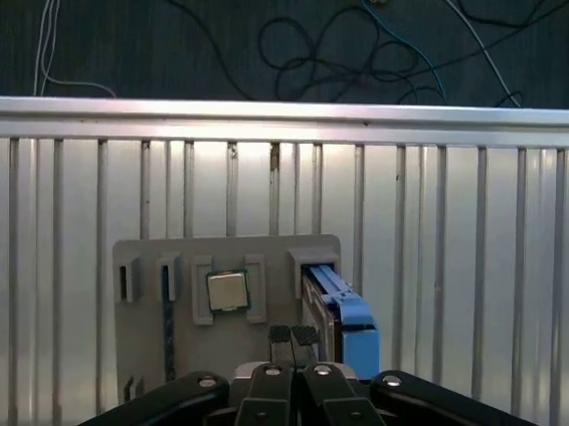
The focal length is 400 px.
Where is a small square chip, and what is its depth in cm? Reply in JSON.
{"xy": [227, 292], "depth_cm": 35.0}
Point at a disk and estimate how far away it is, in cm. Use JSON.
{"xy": [324, 296], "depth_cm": 24.6}
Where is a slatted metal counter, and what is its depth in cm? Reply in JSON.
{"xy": [466, 245], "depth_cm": 38.0}
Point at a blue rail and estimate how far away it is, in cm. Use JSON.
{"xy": [352, 325], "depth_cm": 21.6}
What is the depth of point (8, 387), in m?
0.363
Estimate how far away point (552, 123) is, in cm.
38.1
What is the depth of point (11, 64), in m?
1.176
